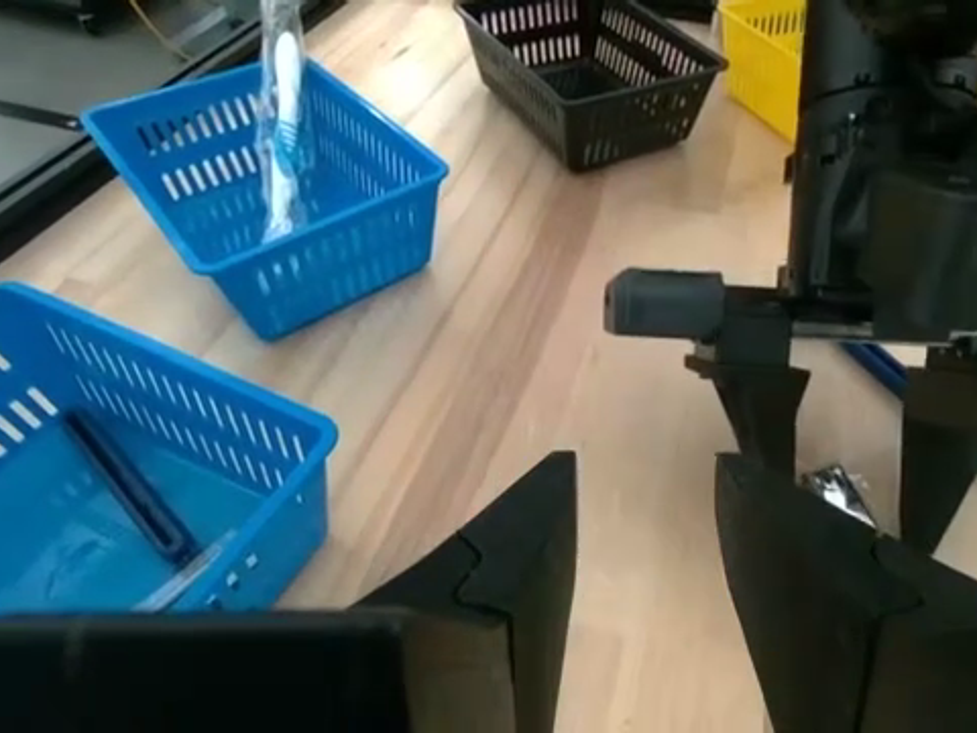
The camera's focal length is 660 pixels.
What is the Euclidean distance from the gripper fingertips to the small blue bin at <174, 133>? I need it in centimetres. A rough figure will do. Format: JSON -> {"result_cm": 35}
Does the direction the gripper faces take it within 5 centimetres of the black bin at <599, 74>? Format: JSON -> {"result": false}
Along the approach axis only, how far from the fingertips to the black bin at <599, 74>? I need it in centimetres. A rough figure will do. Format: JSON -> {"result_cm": 42}
